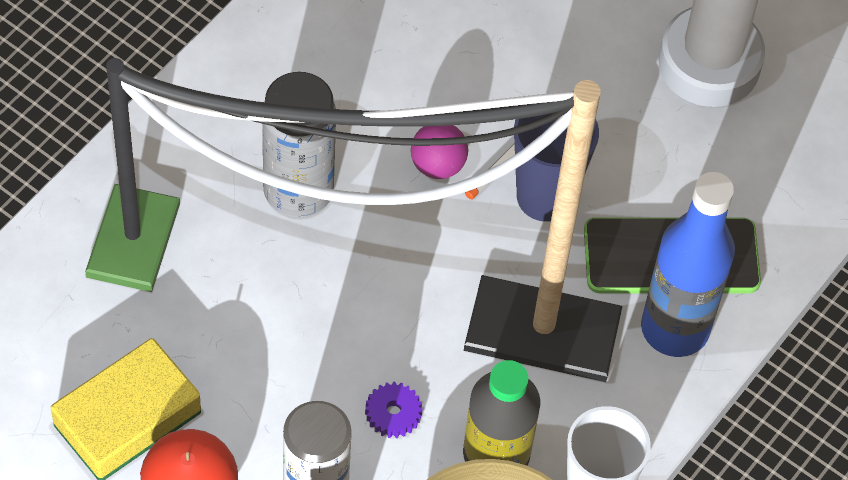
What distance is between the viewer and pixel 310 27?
7.711 ft

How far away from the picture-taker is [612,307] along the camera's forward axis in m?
2.205

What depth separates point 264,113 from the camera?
6.542 ft

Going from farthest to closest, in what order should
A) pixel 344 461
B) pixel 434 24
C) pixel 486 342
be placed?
pixel 434 24
pixel 486 342
pixel 344 461

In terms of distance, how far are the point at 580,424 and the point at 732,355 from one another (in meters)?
0.211

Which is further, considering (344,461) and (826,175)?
(826,175)

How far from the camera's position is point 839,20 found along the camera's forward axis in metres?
2.381

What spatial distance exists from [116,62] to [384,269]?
35.1 cm

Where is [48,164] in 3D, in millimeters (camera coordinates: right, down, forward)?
(-468, -94, 3223)

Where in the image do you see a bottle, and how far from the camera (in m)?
(502, 415), 2.043 m

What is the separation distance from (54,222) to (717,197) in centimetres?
59.3

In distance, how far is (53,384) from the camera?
2.161 metres

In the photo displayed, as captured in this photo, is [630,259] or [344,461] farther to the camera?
[630,259]

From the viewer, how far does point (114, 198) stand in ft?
7.334

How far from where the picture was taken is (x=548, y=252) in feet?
6.810

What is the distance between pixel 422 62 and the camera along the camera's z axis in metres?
2.337

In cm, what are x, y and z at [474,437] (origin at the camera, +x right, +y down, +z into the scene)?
(4.1, 15.9, 208.5)

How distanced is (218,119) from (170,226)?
0.407ft
